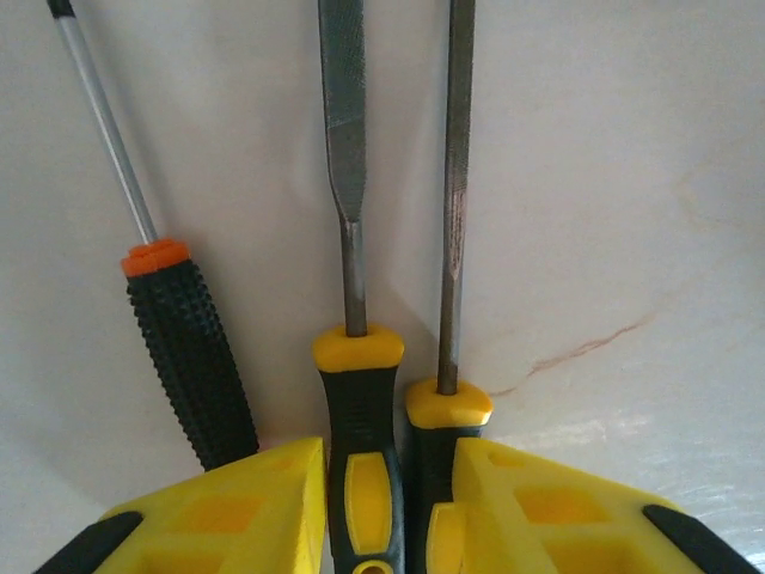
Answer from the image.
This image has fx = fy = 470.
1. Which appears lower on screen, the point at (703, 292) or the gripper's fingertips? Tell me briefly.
In the shot, the gripper's fingertips appear lower than the point at (703, 292).
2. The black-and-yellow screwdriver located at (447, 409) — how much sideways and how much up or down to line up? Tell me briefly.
Jog 0.4 inches right and 0.5 inches up.
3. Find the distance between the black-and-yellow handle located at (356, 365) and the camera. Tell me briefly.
3.3 inches.
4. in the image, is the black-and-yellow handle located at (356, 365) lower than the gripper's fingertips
No.
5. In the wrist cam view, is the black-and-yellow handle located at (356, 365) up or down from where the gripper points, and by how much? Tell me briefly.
Shift 0.9 inches up to line up.
